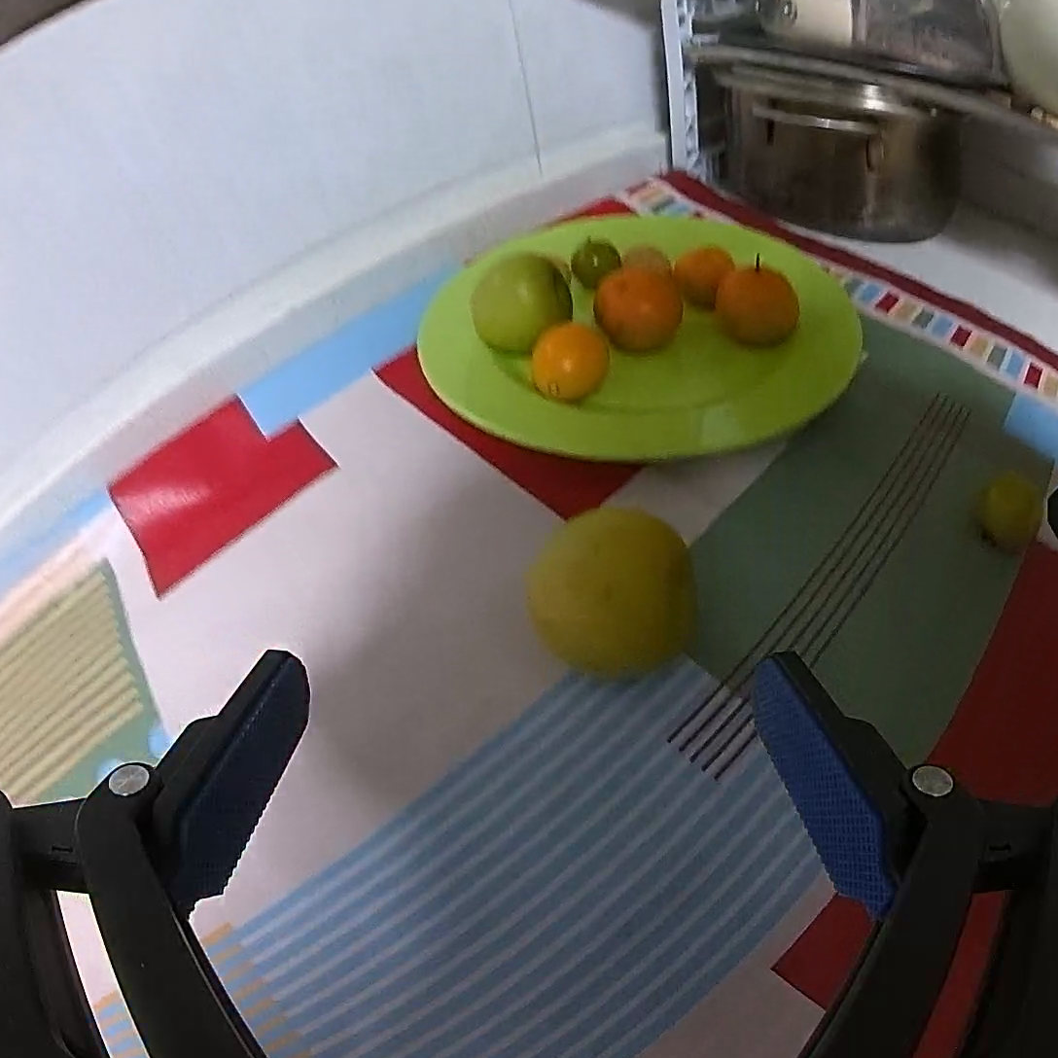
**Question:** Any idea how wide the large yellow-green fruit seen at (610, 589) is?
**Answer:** 4.6 centimetres

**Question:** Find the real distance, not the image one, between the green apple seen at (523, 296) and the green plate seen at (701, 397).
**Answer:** 9.1 centimetres

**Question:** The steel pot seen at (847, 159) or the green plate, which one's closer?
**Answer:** the green plate

